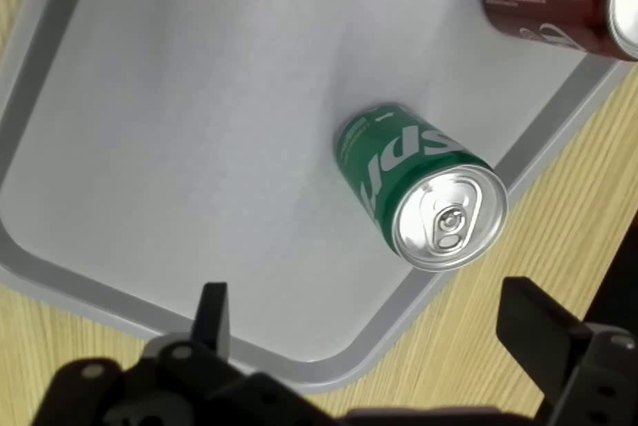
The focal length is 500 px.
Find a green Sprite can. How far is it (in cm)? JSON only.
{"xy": [428, 188], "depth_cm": 21.9}
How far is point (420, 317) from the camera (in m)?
0.387
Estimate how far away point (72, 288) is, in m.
0.329
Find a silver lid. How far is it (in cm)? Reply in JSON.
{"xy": [450, 218], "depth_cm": 22.5}
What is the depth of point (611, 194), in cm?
35.4
